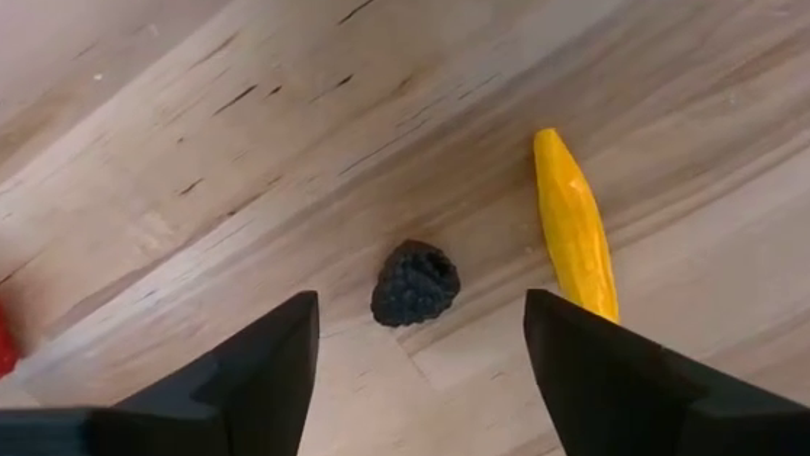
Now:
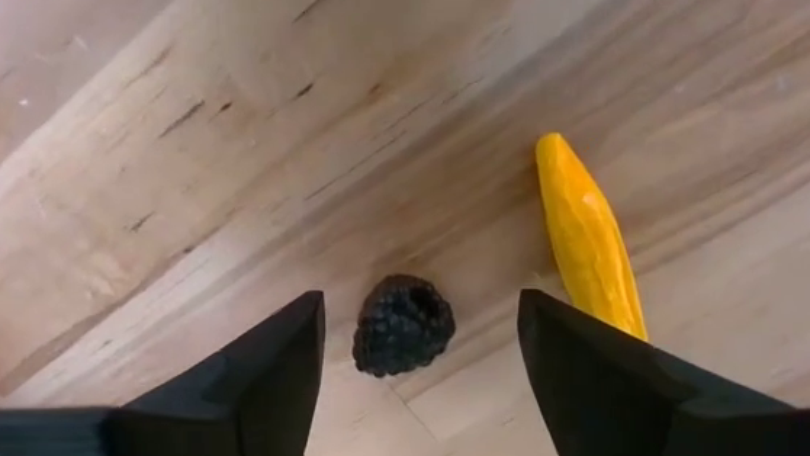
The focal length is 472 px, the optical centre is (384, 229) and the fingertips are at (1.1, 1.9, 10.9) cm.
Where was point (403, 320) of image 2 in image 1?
[420, 277]
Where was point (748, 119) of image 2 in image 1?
[705, 126]
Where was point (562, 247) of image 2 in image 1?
[551, 224]
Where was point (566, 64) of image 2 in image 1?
[563, 73]
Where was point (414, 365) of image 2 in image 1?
[425, 316]
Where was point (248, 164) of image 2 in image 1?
[291, 141]
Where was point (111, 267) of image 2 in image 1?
[160, 226]
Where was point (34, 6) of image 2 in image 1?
out of view
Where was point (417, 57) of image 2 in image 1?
[440, 59]
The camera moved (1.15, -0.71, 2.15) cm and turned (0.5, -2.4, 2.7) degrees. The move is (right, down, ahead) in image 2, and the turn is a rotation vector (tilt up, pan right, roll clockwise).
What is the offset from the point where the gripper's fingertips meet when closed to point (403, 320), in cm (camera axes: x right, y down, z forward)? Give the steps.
In image 1: (420, 277)
Lens distortion: small
Without the rotation = (420, 277) rotated by (-0.5, 2.4, -2.7) degrees = (442, 279)
Shift in y = 279 - 320 = -41 px
Pixels from centre = 279 - 229 = 50 px
Depth = (focal length · move down - pixels from centre · move ahead) / shift = (472 · (-0.71) - 50 · 2.15) / (-41) = (-335.12 - 107.5) / (-41) = -442.62 / (-41) = 10.8 cm
Right of the camera = (x - centre x) · depth / focal length = (403 - 384) · 10.8 / 472 = 0.4 cm
Down from the camera = (y - centre y) · depth / focal length = (320 - 229) · 10.8 / 472 = 2.1 cm
Offset = (right, down, depth) - fingertips = (0.4, 2.1, 10.8) - (1.1, 1.9, 10.9) = (-0.7, 0.2, -0.1) cm
Would the fingertips close on that exact spot? yes
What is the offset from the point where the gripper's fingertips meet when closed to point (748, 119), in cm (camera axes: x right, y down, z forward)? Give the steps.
In image 1: (705, 126)
Lens distortion: small
Without the rotation = (705, 126) rotated by (-0.5, 2.4, -2.7) degrees = (729, 111)
Shift in x = 729 - 748 = -19 px
Pixels from centre = 729 - 384 = 345 px
Depth = (focal length · move right - pixels from centre · move ahead) / shift = (472 · 1.15 - 345 · 2.15) / (-19) = (542.8 - 741.75) / (-19) = -198.95 / (-19) = 10.5 cm
Right of the camera = (x - centre x) · depth / focal length = (748 - 384) · 10.5 / 472 = 8.1 cm
Down from the camera = (y - centre y) · depth / focal length = (119 - 229) · 10.5 / 472 = -2.4 cm
Offset = (right, down, depth) - fingertips = (8.1, -2.4, 10.5) - (1.1, 1.9, 10.9) = (7.0, -4.3, -0.4) cm
Would the fingertips close on that exact spot? no
